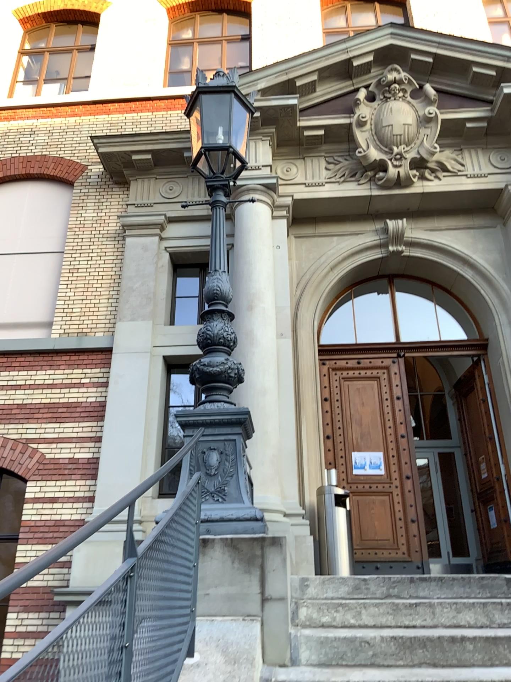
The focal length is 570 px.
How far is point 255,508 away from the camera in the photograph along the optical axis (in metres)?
3.20

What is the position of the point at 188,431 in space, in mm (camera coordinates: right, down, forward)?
(-408, 608, 3525)

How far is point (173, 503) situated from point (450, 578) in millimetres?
1917

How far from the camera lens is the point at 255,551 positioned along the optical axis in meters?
2.99

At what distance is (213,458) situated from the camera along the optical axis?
3.41m

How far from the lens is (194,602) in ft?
7.93

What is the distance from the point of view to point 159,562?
2158 millimetres

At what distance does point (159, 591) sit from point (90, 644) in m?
0.67

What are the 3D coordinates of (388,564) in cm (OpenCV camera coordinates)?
(84, 145, 355)

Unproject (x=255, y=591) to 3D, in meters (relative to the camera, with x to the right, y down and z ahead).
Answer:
(0.01, 1.30, 2.85)

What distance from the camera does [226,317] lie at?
397 cm

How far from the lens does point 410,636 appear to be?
2719 millimetres

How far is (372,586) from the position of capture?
3377 mm

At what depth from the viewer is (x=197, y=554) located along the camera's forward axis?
298cm
